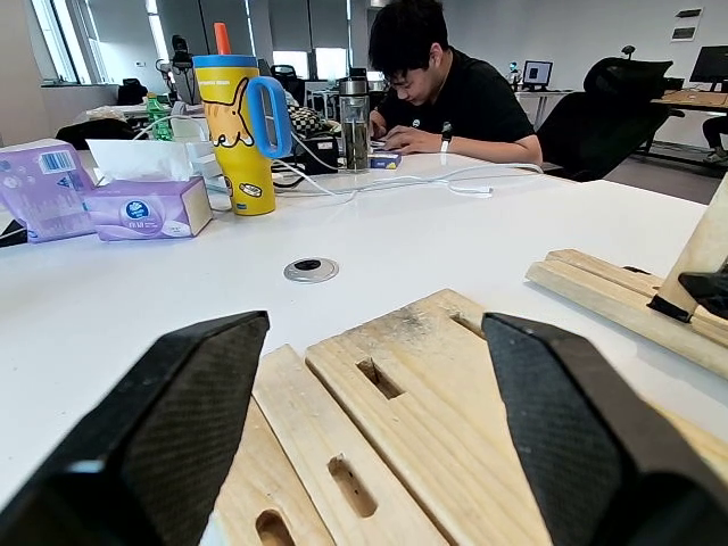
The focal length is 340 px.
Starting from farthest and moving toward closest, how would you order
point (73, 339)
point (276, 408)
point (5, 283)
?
point (5, 283) > point (73, 339) > point (276, 408)

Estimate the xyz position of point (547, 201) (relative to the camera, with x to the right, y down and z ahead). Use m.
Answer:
(0.293, -0.160, 0.574)

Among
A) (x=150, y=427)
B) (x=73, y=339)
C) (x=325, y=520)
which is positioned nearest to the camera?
(x=150, y=427)

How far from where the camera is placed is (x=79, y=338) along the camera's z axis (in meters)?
0.27

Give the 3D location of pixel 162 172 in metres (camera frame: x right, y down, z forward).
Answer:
(-0.278, -0.167, 0.459)

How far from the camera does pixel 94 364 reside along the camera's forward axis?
0.810ft

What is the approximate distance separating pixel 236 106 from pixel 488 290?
16.00 inches

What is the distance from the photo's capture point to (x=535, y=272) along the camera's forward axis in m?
0.33

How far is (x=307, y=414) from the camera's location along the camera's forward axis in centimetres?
18.4

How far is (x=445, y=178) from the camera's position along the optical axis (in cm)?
72.8

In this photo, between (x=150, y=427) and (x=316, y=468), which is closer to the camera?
(x=150, y=427)

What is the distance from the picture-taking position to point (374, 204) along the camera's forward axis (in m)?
0.58

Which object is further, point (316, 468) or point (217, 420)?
point (316, 468)

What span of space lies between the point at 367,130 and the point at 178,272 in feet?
1.84

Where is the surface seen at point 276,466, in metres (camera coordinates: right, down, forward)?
(-0.044, 0.078, 0.160)

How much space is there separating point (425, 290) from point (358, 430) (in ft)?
0.60

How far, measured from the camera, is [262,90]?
457 millimetres

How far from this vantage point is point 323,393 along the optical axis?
0.642ft

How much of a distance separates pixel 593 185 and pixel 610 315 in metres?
0.49

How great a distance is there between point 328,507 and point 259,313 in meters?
0.10

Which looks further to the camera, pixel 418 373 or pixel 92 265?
pixel 92 265

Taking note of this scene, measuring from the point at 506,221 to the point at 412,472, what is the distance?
0.43m

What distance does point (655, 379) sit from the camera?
229 millimetres
